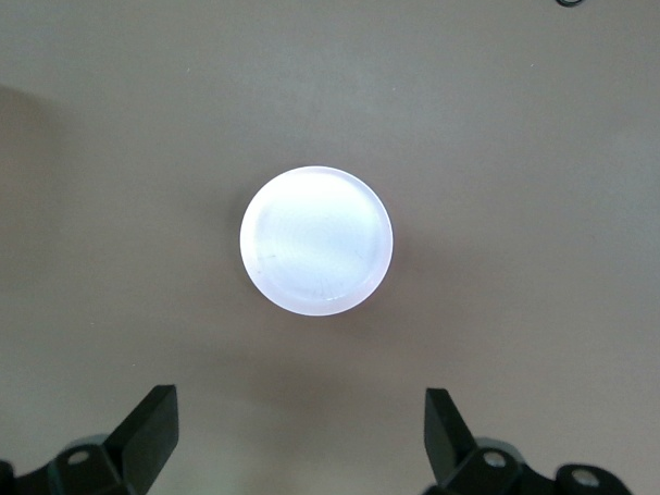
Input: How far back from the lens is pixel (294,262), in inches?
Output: approximately 21.0in
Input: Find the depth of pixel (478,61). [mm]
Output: approximately 478mm
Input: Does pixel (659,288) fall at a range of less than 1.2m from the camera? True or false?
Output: true
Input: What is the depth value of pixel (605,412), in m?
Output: approximately 0.569m
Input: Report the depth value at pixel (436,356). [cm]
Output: approximately 55.8cm
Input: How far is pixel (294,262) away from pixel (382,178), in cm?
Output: approximately 15.1cm
